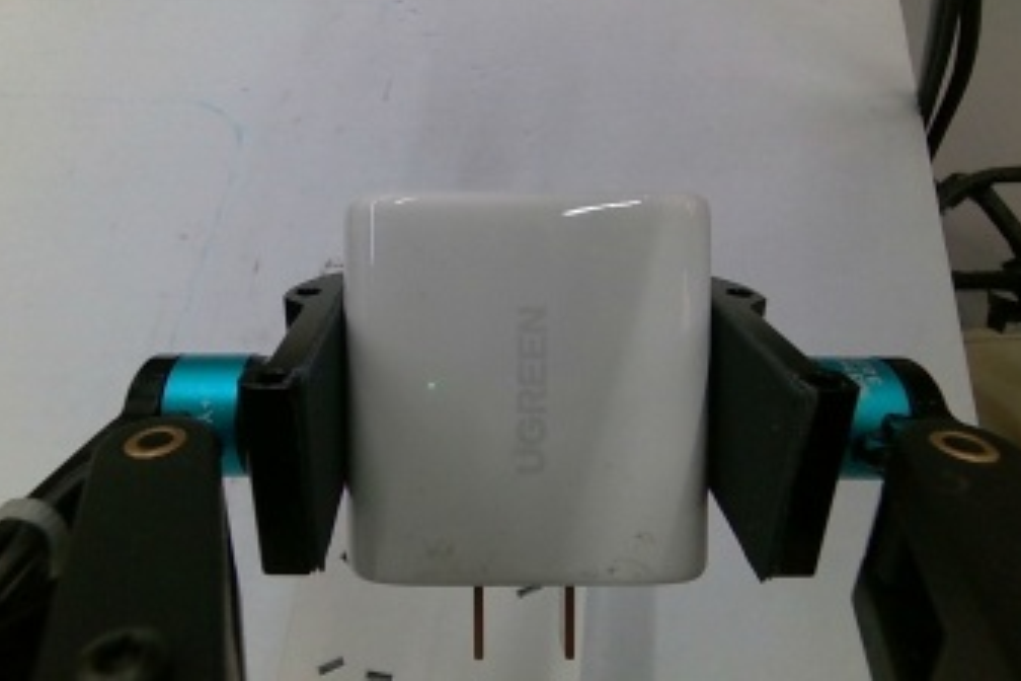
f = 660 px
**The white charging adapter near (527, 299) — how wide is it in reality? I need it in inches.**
1.6in

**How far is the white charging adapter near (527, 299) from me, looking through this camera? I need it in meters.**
0.075m

